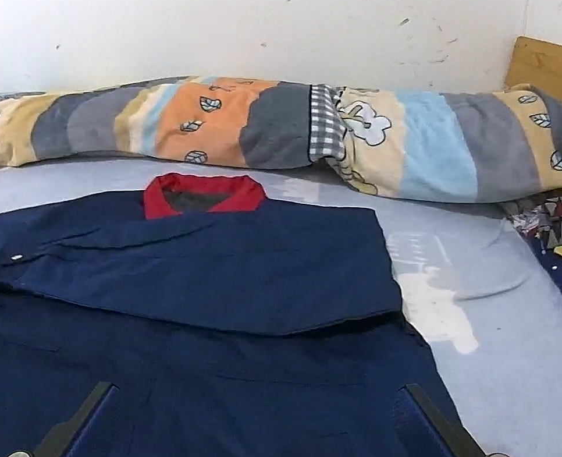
- Which is at less depth: the garment at (206, 409) or the long striped rolled quilt at (253, 130)?
- The garment, by the look of it.
- What's the z-distance of the chest at (206, 275) from the camera? Roughly is fine.
- Estimated at 360 millimeters.
- Quick one: the surface at (60, 270) or the surface at (459, 414), which is farther out from the camera?
- My answer is the surface at (60, 270).
- Give me the depth of the surface at (157, 356). Roughly is fine.
- Depth: 276 millimeters.
- Can you tell how far the surface at (250, 59) is from the camera? Roughly is fine.
- Somewhere near 1029 millimeters.
